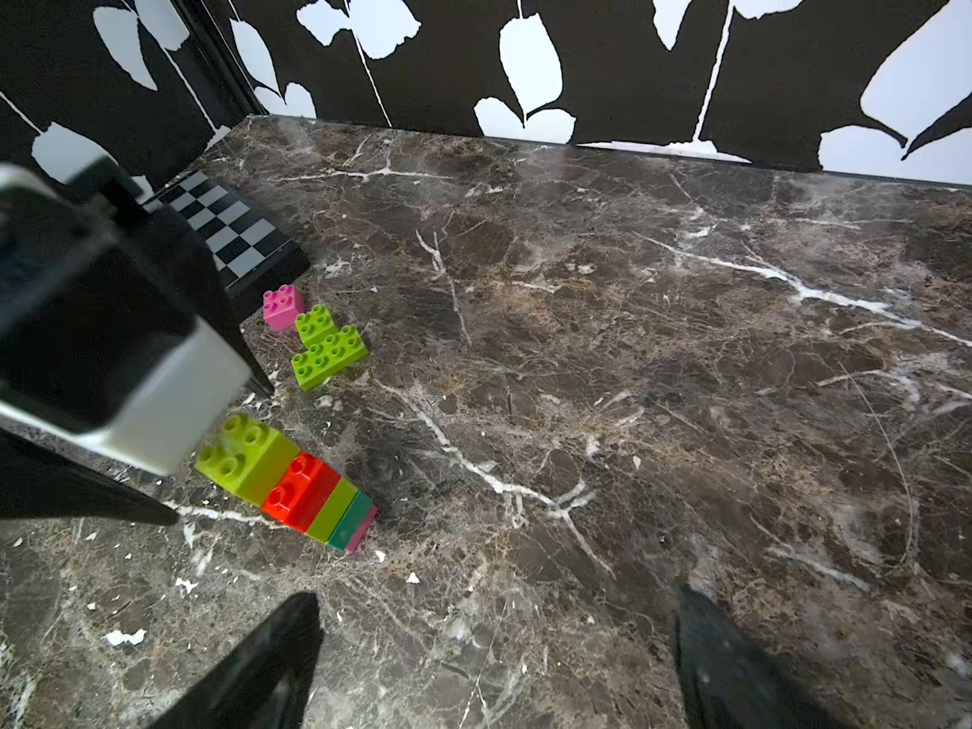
1. If the gripper always grabs whichever remaining object is closest to the camera, would it grab the small green brick at (328, 355) earlier than the longer green brick at (345, 492)?
no
2. Holding the longer green brick at (345, 492) still, which way must the gripper be shifted, right or left as the camera sees it, to end up at the longer green brick at (345, 492)?
left
